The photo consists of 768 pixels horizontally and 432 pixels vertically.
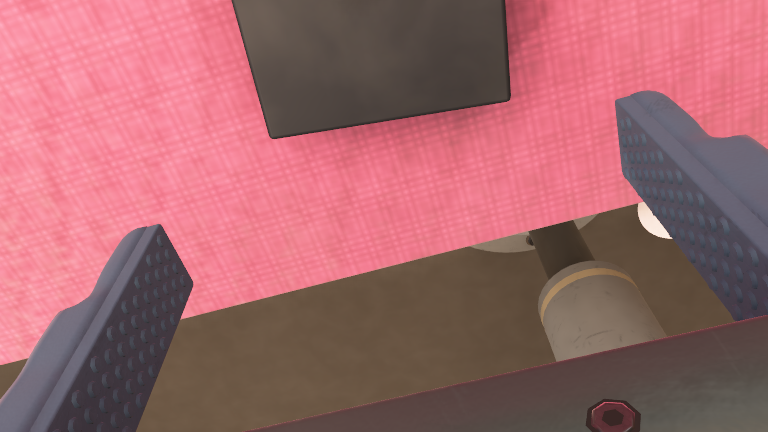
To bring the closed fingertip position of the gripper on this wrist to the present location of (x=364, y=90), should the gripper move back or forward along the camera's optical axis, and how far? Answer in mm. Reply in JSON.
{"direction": "forward", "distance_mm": 69}

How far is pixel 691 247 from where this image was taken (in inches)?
4.55

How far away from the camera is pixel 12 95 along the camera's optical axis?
0.256 m

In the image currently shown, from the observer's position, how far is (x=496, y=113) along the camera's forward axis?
0.265 metres

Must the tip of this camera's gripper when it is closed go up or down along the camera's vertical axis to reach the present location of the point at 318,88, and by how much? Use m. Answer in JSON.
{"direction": "up", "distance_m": 0.041}

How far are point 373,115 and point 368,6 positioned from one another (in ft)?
0.126

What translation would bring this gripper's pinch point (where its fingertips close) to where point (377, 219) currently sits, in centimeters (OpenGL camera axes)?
(-0.4, -0.6, -13.8)

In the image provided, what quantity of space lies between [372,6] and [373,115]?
0.038m

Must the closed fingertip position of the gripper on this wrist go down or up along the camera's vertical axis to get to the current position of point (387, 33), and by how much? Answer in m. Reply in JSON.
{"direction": "up", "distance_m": 0.058}

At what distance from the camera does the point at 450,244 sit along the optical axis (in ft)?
0.979

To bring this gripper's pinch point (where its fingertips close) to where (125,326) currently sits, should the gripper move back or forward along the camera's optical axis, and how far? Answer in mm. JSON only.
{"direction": "back", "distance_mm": 26}

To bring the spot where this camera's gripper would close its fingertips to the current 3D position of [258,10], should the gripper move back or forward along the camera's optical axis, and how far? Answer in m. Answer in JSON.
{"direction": "forward", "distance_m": 0.055}

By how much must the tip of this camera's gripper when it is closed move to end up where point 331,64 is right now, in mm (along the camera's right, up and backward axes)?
(-19, 48, -64)

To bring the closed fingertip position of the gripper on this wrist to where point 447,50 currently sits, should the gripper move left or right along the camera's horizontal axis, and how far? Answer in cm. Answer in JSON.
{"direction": "right", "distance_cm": 2.1}

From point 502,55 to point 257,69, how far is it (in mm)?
85

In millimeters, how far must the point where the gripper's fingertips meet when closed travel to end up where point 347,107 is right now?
82

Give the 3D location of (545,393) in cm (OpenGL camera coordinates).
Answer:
(1.6, -1.7, -6.1)

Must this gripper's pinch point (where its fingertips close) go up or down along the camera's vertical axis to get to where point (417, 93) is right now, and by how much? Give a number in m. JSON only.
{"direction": "up", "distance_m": 0.039}

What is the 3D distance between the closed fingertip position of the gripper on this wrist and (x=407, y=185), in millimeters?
130

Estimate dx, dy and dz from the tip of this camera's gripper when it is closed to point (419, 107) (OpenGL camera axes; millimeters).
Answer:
(12, 35, -73)
